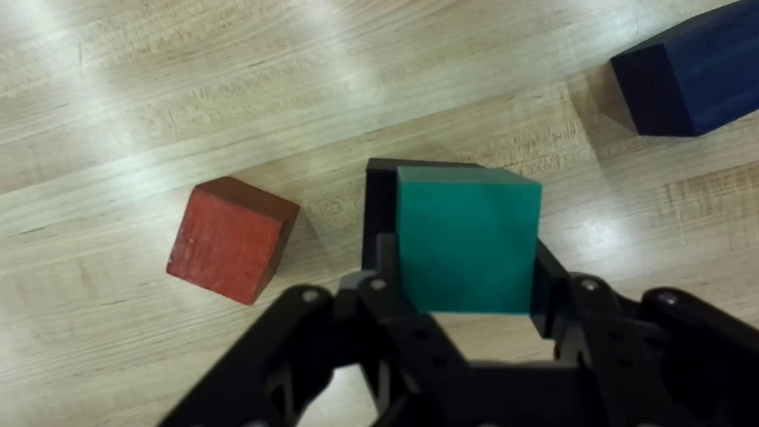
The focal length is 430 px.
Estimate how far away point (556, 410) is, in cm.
8.3
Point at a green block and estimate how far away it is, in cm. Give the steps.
Position in the image: (467, 206)
Edge pixels: (399, 238), (536, 241)
Span in the image = sqrt((536 - 399)^2 + (241 - 238)^2) = 137 px
Real span ≈ 4.5 cm
Distance from the camera = focal length * real span / span in the image = 430 * 4.5 / 137 = 14.1 cm
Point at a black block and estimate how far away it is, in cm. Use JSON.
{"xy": [689, 72], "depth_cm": 20.3}
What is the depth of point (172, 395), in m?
0.306
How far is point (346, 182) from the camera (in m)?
0.272
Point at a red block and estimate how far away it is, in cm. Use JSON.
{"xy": [238, 221], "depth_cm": 22.4}
